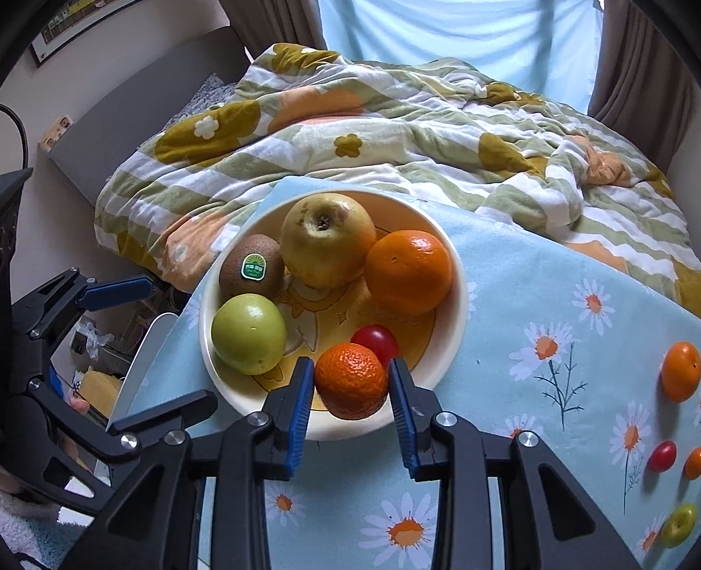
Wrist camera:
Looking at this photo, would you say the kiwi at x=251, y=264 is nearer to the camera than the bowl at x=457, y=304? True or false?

False.

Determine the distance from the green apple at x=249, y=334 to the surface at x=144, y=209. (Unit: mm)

Around 724 mm.

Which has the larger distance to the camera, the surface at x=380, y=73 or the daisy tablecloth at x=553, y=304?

The surface at x=380, y=73.

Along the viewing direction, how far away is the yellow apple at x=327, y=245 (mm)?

Around 180 mm.

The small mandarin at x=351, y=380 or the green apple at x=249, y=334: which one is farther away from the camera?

The green apple.

